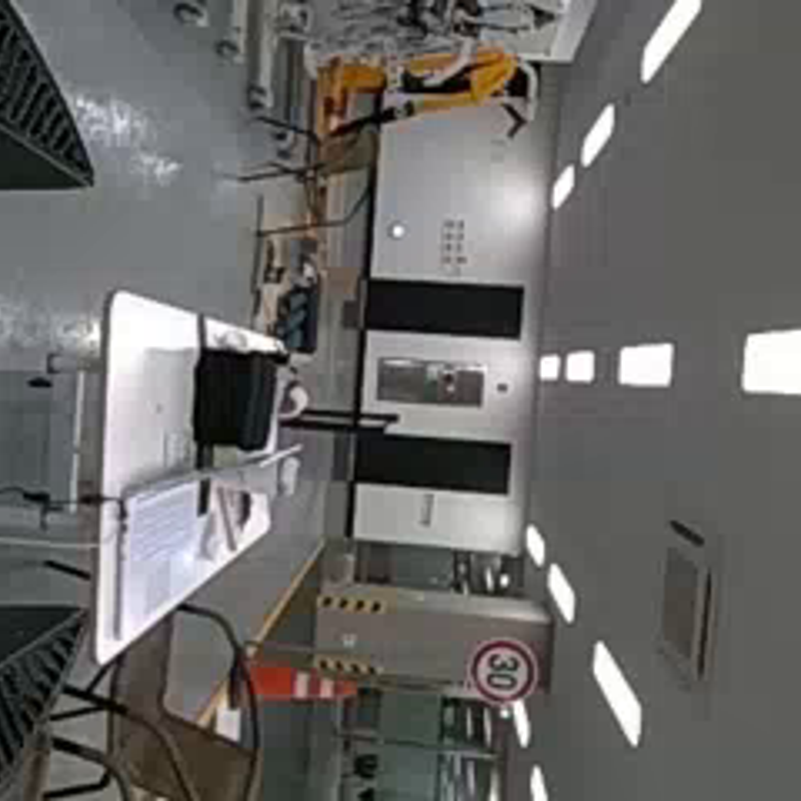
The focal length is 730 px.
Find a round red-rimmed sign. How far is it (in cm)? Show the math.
Pixel: (502, 662)
Opposite edges: (468, 670), (535, 670)
Size in pixels = 535 − 468 = 67 px
Physical size ≈ 44.1 cm
Depth = focal length × physical size ÷ size in pixels = 730 × 44.1 ÷ 67 = 480.5 cm
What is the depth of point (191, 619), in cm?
430.4
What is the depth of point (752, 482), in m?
3.432
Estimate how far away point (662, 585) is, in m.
4.526
